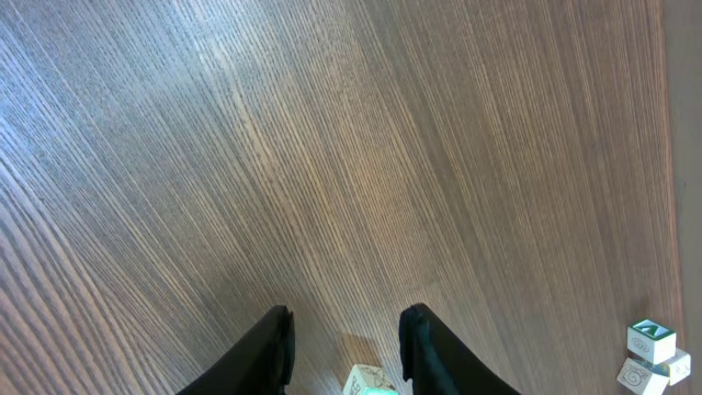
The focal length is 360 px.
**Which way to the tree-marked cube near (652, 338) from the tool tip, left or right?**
Right, no doubt.

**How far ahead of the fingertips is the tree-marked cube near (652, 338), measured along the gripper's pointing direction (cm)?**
20.1 centimetres along the approach axis.

